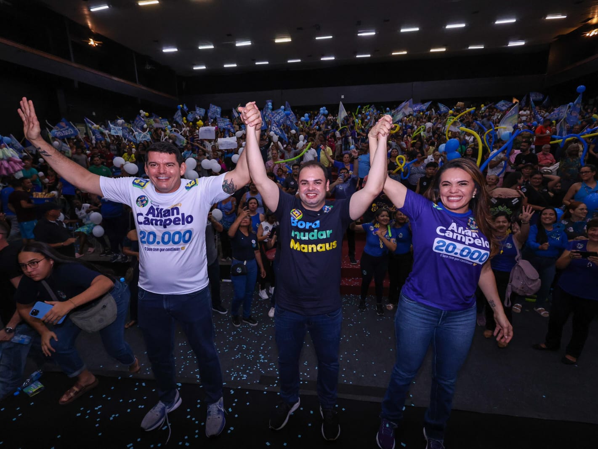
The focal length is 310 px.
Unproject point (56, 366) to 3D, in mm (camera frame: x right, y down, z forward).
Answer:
(-2458, 1431, 3025)

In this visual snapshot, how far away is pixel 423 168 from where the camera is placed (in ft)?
22.0

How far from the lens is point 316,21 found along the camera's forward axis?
12.5m

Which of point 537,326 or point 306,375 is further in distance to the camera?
point 537,326

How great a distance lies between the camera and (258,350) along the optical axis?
3.57 m

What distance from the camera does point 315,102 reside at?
21814 millimetres

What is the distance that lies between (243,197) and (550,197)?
16.8ft

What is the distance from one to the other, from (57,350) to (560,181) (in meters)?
7.74

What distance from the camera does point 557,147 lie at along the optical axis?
316 inches

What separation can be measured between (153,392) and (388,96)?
2254 cm

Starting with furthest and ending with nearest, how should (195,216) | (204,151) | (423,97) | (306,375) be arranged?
(423,97) → (204,151) → (306,375) → (195,216)

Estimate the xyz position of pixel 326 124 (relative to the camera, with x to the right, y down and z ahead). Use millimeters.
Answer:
(1398, -5131, 15820)

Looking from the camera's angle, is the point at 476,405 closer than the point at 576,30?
Yes

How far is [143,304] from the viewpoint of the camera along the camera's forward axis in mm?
2033

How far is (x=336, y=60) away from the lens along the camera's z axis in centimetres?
1946

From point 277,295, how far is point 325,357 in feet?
1.77

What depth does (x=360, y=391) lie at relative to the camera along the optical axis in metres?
2.85

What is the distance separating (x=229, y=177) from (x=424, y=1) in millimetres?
12609

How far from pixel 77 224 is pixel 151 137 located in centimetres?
495

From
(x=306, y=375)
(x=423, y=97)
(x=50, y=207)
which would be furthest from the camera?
(x=423, y=97)

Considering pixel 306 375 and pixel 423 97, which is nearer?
pixel 306 375

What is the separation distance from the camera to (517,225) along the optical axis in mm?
4087

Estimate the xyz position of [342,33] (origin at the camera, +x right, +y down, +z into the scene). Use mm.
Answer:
(1981, -8817, 14291)
